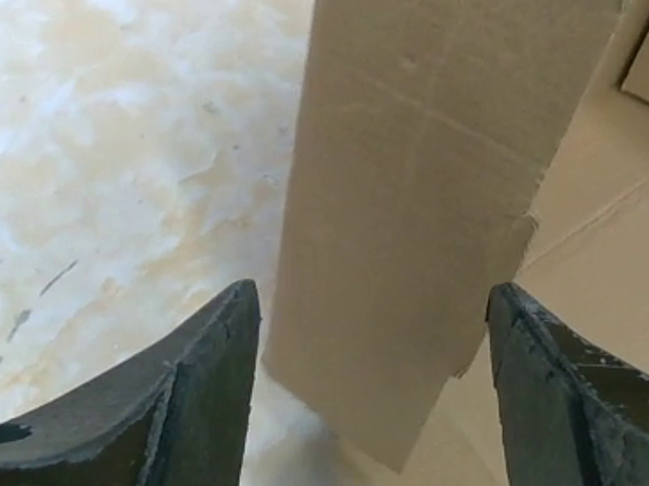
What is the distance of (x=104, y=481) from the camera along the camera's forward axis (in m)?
0.070

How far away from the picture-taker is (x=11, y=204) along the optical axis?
0.970ft

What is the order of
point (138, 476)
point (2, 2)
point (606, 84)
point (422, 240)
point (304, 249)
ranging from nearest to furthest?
point (138, 476)
point (422, 240)
point (304, 249)
point (2, 2)
point (606, 84)

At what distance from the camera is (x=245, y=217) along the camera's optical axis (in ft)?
1.041

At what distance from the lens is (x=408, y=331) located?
7.50 inches

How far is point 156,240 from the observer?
0.303 m

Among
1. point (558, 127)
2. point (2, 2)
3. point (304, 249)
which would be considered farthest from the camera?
point (2, 2)

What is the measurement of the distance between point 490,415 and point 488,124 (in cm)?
19.0

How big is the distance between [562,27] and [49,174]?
0.244m

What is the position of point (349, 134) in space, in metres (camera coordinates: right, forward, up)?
(0.006, 0.163, 0.025)

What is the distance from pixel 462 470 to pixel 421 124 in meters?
0.184

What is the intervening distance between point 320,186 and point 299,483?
0.463 ft

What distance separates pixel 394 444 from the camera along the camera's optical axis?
22.5 cm

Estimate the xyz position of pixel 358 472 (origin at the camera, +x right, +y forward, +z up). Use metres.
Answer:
(0.014, 0.277, -0.090)

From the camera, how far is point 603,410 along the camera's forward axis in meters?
0.081

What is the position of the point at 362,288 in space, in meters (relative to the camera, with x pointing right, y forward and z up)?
(0.010, 0.191, -0.012)

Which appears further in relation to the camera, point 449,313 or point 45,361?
point 45,361

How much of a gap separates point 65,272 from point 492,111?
206 millimetres

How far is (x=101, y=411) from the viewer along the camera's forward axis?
0.281ft

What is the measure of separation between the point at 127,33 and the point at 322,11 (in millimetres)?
229

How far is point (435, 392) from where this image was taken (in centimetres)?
19.9

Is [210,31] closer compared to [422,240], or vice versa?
[422,240]

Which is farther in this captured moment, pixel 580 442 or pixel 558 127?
pixel 558 127
